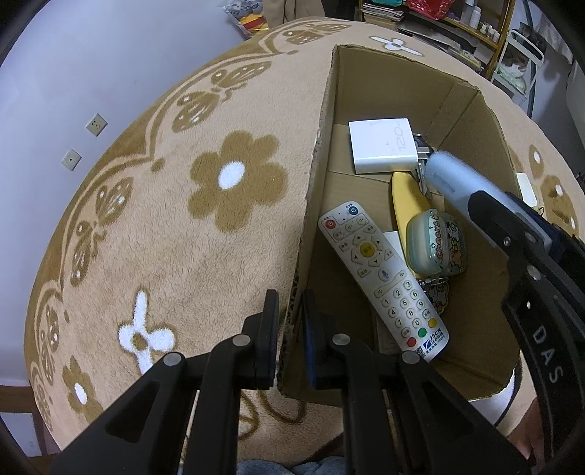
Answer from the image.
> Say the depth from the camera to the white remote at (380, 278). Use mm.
154 mm.
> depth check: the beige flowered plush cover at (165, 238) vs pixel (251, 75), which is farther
Pixel (251, 75).
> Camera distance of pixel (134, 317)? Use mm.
196 mm.
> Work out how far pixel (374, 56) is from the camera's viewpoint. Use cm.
13.1 cm.
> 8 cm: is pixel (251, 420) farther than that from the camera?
Yep.
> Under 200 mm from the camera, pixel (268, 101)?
Nope.
